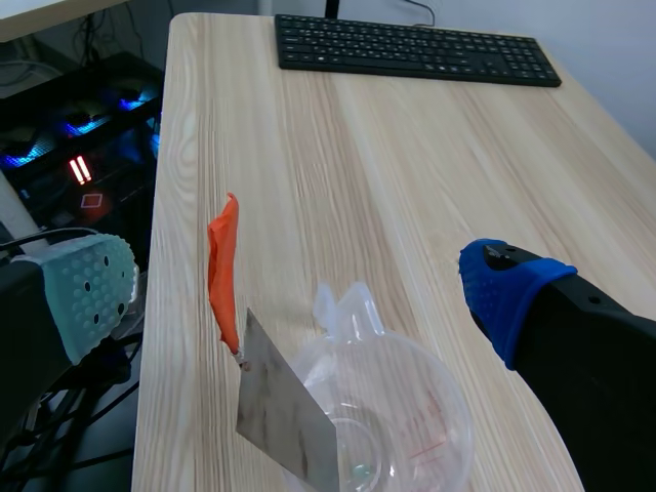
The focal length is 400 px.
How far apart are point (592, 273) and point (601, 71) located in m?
0.457

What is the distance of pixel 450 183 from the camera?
42.1 cm

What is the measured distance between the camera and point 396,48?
555 mm

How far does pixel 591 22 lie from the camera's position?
61.7 centimetres

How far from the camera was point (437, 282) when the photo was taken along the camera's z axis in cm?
34.2

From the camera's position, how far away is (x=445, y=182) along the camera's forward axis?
0.421 m

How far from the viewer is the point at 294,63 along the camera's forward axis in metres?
0.504

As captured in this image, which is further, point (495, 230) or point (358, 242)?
point (495, 230)

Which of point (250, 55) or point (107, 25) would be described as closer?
point (250, 55)

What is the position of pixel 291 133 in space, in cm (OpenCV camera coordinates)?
(-4.6, -11.9, 43.3)

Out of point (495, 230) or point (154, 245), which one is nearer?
point (154, 245)

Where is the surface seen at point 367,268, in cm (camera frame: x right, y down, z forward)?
(2.8, 2.1, 34.1)

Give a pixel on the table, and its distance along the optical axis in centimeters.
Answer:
[410,154], 44.0 centimeters

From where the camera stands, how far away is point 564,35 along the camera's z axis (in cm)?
64.8

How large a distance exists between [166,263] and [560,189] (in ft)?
1.347

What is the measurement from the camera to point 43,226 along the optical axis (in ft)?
2.795

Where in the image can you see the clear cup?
(410,415)

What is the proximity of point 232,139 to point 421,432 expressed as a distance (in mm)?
323

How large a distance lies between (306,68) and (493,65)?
273mm
